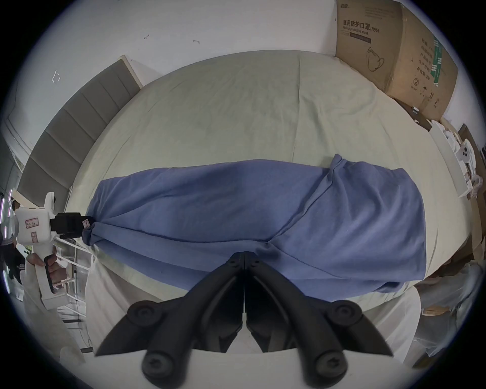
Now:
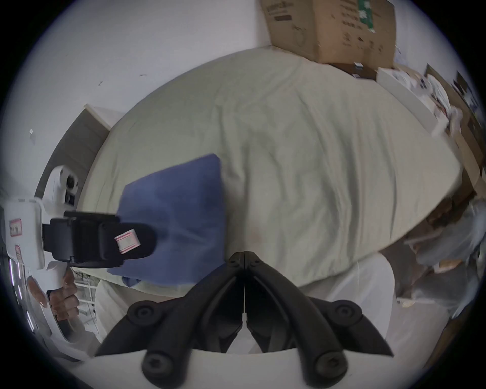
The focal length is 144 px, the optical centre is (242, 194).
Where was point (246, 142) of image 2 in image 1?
[347, 153]
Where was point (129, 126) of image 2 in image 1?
[172, 87]
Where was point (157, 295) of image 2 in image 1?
hidden
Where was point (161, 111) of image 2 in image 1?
[222, 81]
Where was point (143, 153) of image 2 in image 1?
[198, 118]
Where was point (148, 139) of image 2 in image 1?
[205, 105]
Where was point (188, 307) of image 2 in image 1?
on the gripper
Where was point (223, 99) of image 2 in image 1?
[308, 94]
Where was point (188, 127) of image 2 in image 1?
[269, 108]
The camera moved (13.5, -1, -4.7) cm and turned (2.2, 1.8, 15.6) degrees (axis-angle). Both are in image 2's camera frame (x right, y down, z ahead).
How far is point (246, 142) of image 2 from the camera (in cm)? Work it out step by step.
Same point in image 1: (347, 153)
Lens distortion: too large to triangulate
Depth by eye ≈ 24.2 cm
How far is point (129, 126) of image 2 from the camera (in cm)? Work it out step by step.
Same point in image 1: (172, 87)
Lens distortion: too large to triangulate
Depth by eye ≈ 54.2 cm
